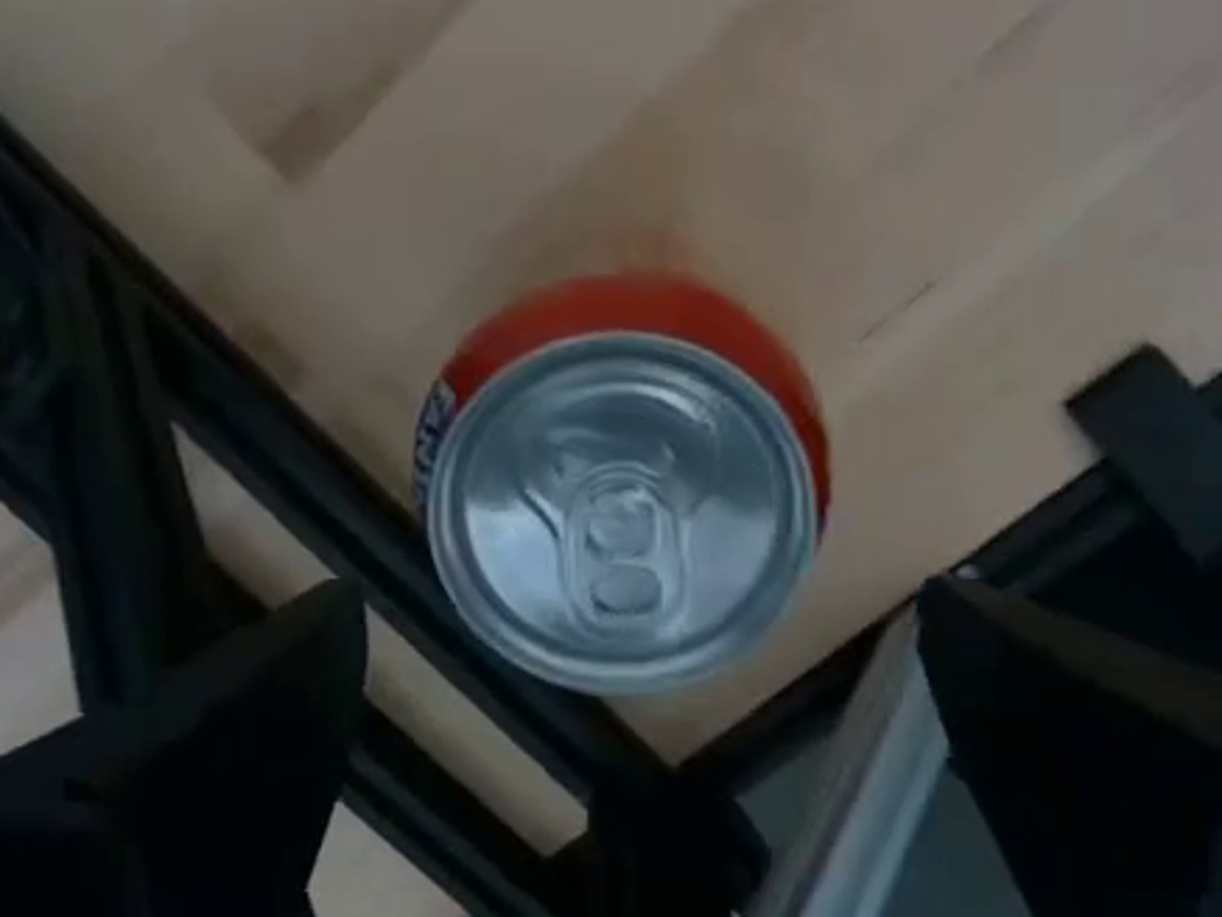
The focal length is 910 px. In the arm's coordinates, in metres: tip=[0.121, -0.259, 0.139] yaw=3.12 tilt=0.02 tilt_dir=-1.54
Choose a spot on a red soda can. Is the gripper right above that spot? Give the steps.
Red soda can: at (622, 485)
Where the gripper would land: (624, 551)
Gap right in the image ≈ 0.000 m
Gap up in the image ≈ 0.010 m
Image right, in the arm's axes = (cos(yaw), sin(yaw)) = (cos(3.12), sin(3.12)) = (-1.000, 0.022)
Image up, in the arm's axes = (-sin(yaw), cos(yaw)) = (-0.022, -1.000)
Move = gap right × image right + gap up × image up = 0.000 × (-1.000, 0.022) + 0.010 × (-0.022, -1.000) = (0.000, -0.010) m
Goal = tip + move = (0.121, -0.259) + (0.000, -0.010) = (0.121, -0.269) m
Length of the move = √(0.000² + (-0.010)²) = 0.010 m
Lined up (within 0.02 m)? 0.010 < 0.02, so yes
